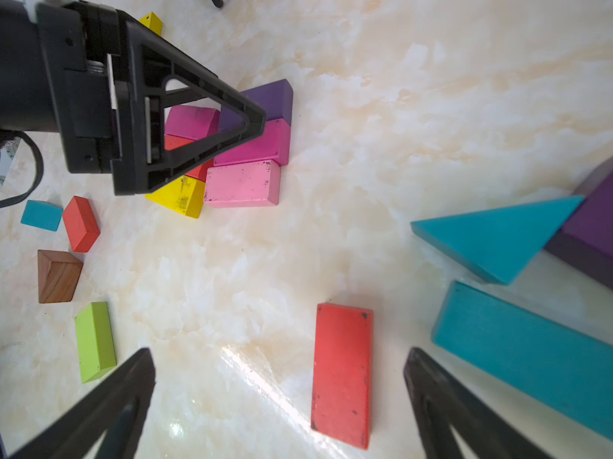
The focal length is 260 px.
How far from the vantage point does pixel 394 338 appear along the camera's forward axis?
0.15 metres

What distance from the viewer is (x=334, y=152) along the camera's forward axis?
178 millimetres

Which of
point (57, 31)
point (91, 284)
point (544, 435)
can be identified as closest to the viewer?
point (57, 31)

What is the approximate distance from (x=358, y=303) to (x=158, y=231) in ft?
0.62

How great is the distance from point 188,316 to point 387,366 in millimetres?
150

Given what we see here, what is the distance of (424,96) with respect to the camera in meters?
0.16

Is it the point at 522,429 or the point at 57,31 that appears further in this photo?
the point at 522,429

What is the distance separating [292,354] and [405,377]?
8.2 centimetres

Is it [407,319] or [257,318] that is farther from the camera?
[257,318]

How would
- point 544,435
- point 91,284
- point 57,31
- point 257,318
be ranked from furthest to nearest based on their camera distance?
point 91,284 > point 257,318 > point 544,435 > point 57,31

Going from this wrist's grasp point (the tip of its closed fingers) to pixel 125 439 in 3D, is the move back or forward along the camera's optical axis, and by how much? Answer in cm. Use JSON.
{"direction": "back", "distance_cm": 2.1}

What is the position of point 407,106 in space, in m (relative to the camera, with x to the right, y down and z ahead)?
(0.062, -0.072, 0.166)

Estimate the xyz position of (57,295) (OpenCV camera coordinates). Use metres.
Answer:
(-0.269, 0.067, 0.252)

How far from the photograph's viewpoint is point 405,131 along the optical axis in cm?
16.4

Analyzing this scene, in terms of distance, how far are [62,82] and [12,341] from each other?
1.333 ft

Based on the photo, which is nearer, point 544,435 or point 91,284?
point 544,435

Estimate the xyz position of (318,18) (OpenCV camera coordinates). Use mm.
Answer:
(9, -157, 202)

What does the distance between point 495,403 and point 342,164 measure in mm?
138

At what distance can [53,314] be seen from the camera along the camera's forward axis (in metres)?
0.28

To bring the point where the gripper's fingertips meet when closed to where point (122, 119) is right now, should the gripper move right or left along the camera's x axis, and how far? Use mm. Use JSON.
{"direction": "left", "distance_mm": 67}

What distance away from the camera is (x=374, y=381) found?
149 mm

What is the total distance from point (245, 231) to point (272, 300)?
53 mm

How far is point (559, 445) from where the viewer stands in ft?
0.40

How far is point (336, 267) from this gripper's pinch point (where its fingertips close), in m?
0.08

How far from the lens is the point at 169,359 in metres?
0.20

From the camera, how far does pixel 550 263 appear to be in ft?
0.43

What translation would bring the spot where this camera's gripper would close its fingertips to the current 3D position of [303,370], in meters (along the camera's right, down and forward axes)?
(0.007, 0.034, 0.067)
